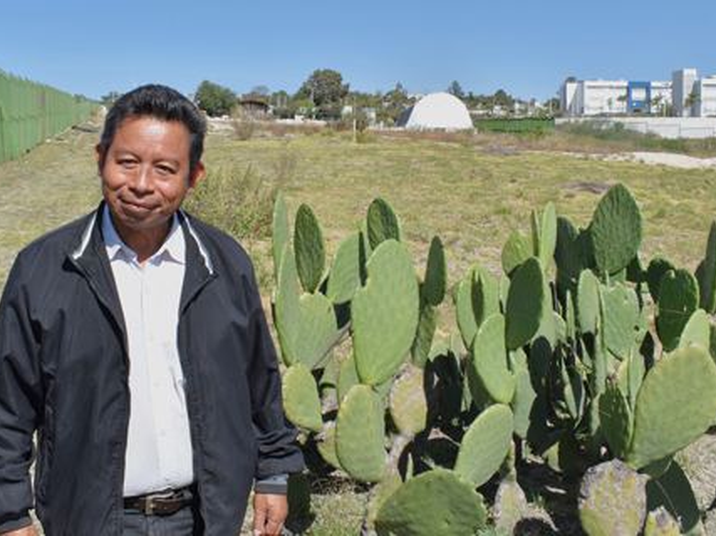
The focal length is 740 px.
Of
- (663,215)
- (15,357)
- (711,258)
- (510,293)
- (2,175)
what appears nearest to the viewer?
(15,357)

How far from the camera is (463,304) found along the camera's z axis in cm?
310

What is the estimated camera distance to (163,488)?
1507mm

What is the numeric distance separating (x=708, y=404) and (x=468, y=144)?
26159 millimetres

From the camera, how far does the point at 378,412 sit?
2575mm

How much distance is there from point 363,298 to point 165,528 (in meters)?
1.23

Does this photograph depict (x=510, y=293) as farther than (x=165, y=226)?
Yes

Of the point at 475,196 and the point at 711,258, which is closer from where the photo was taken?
the point at 711,258

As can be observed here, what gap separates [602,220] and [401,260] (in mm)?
1327

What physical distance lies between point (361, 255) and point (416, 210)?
7.59 m

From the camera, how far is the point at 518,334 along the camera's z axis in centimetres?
268

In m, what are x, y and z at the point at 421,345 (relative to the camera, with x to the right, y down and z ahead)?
(0.28, 0.34, 3.25)

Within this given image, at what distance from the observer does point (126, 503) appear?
1495 mm

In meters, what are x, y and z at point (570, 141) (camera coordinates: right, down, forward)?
(8.90, -5.30, 31.39)

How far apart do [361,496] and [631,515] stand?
3.77ft

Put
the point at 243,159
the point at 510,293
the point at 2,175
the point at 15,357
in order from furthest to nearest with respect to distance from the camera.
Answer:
the point at 243,159, the point at 2,175, the point at 510,293, the point at 15,357

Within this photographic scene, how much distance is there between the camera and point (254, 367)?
1.67 meters

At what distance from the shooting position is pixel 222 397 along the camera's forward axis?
5.00ft

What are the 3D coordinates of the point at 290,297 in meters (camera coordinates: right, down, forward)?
(-0.25, 0.11, 2.72)

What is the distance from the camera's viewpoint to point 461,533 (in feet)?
7.38

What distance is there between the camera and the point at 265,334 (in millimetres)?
1664

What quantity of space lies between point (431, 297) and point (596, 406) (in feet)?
2.57

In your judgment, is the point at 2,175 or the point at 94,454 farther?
the point at 2,175
